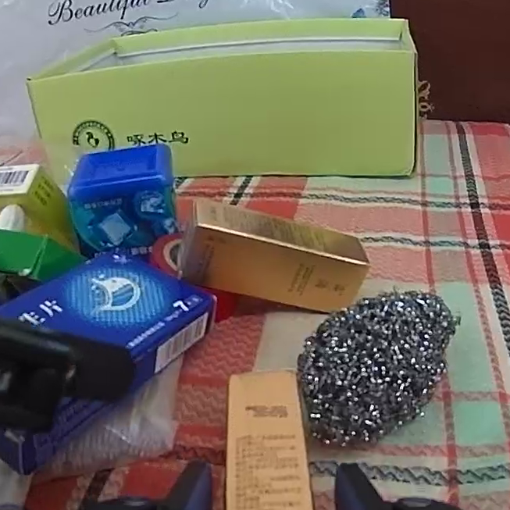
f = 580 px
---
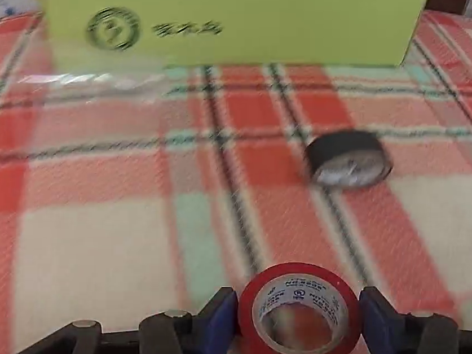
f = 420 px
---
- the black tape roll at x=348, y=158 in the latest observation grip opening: 44 millimeters
